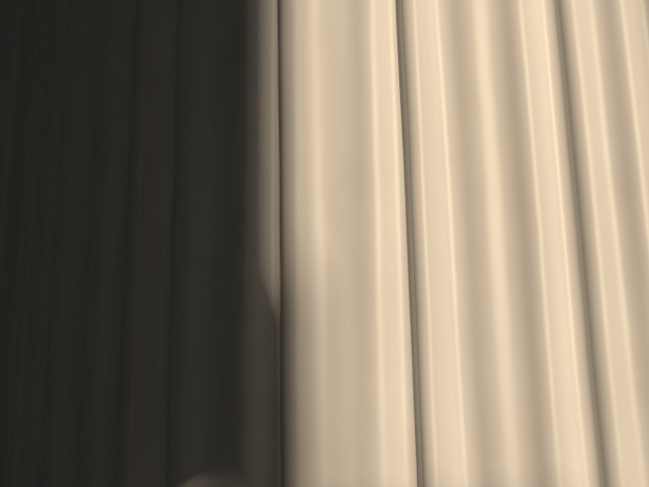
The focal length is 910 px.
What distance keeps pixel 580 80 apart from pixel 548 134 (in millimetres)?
233

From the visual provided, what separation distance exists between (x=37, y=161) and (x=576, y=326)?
2.75 metres

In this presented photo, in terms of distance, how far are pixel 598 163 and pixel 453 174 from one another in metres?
0.58

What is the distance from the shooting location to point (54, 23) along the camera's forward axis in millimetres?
4900

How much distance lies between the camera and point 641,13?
3800 millimetres

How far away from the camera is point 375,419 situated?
11.8 feet

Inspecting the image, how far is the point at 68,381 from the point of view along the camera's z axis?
419 cm

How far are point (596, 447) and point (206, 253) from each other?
6.13ft

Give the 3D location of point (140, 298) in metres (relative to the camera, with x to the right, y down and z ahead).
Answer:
(-0.85, 0.25, 4.14)

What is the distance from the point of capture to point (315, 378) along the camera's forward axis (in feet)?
12.2

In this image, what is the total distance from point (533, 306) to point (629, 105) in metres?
0.86

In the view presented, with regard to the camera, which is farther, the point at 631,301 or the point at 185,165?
the point at 185,165

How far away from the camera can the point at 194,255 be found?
13.5ft

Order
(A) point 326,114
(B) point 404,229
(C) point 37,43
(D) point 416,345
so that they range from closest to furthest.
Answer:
1. (D) point 416,345
2. (B) point 404,229
3. (A) point 326,114
4. (C) point 37,43

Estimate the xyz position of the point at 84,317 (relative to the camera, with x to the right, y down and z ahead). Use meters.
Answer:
(-1.15, 0.35, 4.26)

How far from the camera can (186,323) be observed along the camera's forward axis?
13.1 feet

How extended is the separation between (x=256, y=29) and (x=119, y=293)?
141cm

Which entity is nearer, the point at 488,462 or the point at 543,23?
the point at 488,462

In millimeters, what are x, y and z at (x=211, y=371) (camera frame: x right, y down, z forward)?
(-498, 563, 3933)

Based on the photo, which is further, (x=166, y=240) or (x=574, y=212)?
(x=166, y=240)

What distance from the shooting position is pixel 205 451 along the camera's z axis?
150 inches

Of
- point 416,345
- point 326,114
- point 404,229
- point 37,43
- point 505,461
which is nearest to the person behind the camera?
point 505,461

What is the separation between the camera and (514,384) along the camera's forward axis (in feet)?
11.4
